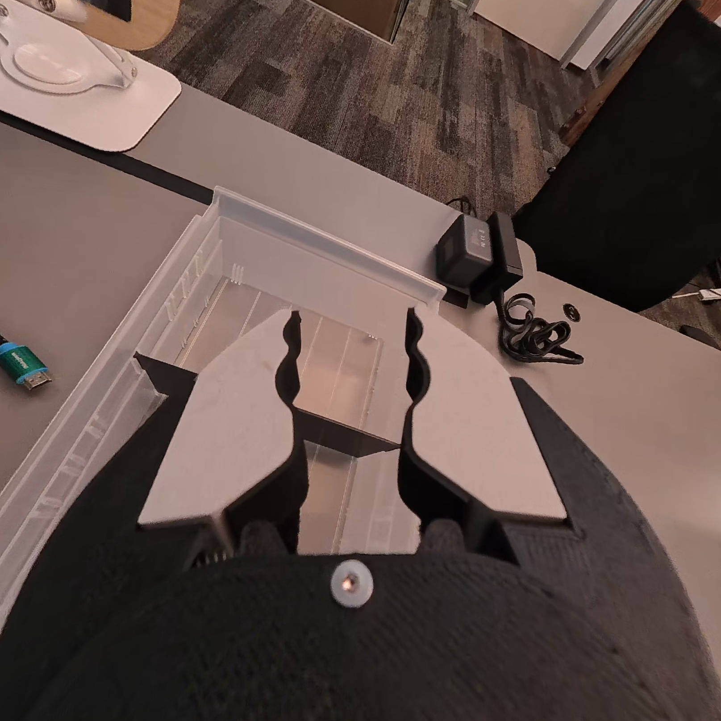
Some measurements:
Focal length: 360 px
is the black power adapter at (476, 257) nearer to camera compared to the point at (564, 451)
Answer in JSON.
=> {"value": false}
